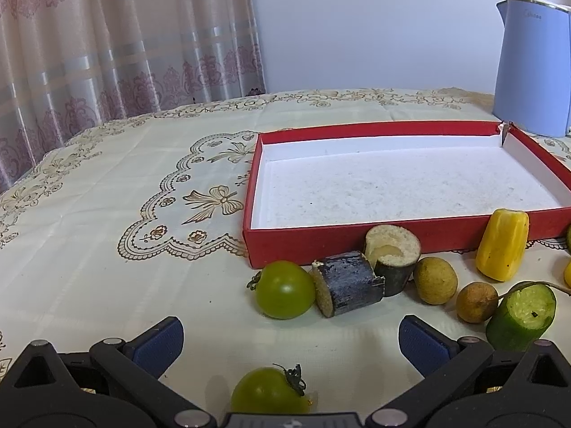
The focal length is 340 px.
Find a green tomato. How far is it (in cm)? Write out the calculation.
Pixel: (283, 288)
Opposite edges: (270, 264), (298, 316)
Span in the image = √((298 - 270)² + (316 - 264)²) = 59 px
Physical span ≈ 3.5 cm
Depth = focal length × physical span / span in the image = 340 × 3.5 / 59 = 20.2 cm
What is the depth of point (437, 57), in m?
1.043
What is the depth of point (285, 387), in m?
0.136
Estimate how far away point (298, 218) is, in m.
0.282
